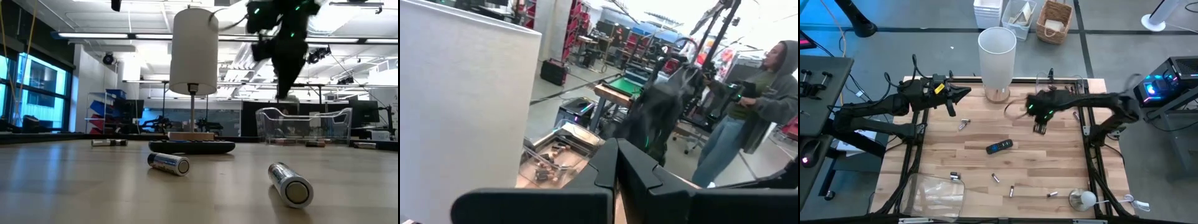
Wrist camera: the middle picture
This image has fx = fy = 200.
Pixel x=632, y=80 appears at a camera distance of 91 inches.
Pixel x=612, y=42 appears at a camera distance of 206 inches.
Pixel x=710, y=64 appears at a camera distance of 63 inches.
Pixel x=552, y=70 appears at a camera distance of 160 inches.
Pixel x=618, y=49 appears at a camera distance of 205 inches.
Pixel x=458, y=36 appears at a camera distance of 7 inches.
